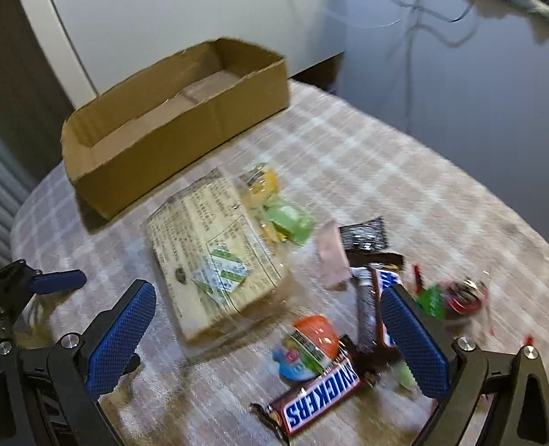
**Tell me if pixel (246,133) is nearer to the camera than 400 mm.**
yep

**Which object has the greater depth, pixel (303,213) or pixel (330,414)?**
Pixel (303,213) is deeper.

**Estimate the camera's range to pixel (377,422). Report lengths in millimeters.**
130 mm.

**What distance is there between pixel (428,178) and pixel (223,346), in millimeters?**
Just about 224 mm.

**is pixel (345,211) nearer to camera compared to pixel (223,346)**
nope

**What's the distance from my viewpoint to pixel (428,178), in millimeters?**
It's roughly 224 mm from the lens.

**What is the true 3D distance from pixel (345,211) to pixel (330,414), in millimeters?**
About 154 mm apart.

